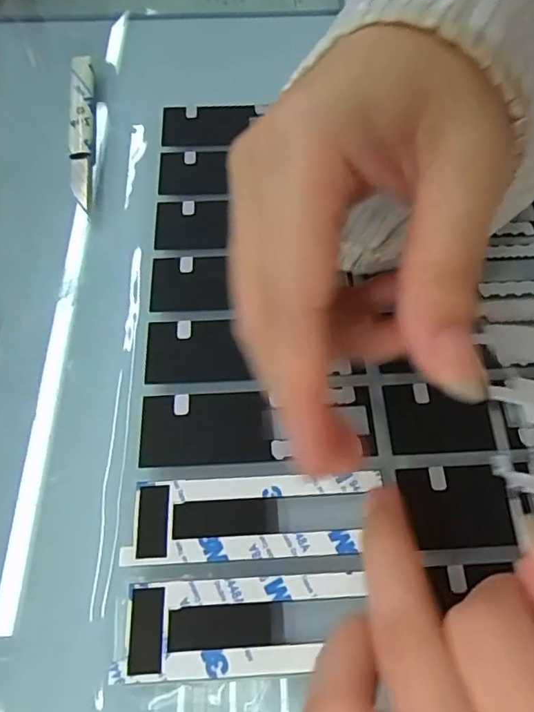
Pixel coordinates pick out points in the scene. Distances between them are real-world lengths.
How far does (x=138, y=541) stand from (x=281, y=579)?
0.05m

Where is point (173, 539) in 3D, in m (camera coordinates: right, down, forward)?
(-0.032, 0.062, 0.184)

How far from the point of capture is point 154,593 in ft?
0.58

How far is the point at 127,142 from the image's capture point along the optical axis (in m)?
0.28

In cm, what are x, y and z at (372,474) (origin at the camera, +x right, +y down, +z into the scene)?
(3.8, 4.2, 19.3)

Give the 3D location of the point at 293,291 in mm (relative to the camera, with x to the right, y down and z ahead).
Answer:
(7, -16, 132)

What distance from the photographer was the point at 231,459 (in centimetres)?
19.7

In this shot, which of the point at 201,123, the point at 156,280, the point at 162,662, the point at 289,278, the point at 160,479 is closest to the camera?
the point at 289,278

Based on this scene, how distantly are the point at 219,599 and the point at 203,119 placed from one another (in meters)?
0.23

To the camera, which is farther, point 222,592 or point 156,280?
point 156,280

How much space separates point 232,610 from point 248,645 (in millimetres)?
11

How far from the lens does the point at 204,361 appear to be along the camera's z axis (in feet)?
0.70

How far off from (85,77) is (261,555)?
0.26 m

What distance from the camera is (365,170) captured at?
0.13 metres

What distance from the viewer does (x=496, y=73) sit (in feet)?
0.42

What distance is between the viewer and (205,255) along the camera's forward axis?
0.779 feet

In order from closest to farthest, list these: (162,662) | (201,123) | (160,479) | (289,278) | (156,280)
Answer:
(289,278) < (162,662) < (160,479) < (156,280) < (201,123)

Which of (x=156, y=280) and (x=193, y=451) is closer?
(x=193, y=451)

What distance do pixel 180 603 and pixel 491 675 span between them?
0.10 meters

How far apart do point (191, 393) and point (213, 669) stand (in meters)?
0.09

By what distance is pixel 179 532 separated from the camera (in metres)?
0.18

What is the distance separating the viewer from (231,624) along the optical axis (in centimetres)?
17.3

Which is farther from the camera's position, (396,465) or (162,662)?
(396,465)
